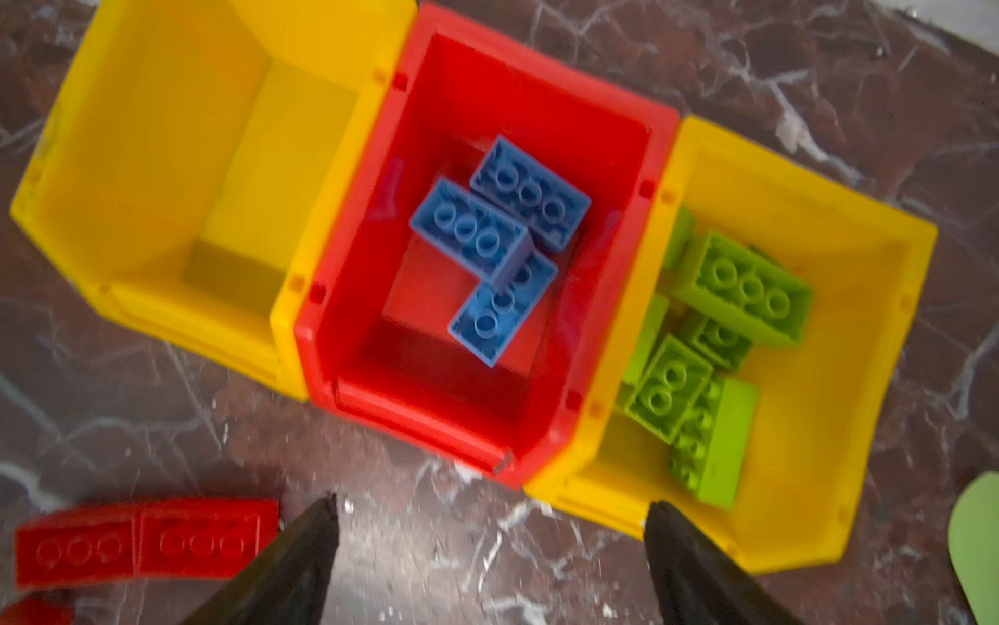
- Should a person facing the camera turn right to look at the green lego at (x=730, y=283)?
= no
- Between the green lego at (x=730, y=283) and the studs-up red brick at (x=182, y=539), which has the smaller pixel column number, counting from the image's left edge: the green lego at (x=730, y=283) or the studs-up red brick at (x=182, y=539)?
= the studs-up red brick
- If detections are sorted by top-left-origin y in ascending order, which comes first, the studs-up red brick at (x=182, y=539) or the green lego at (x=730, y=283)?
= the green lego
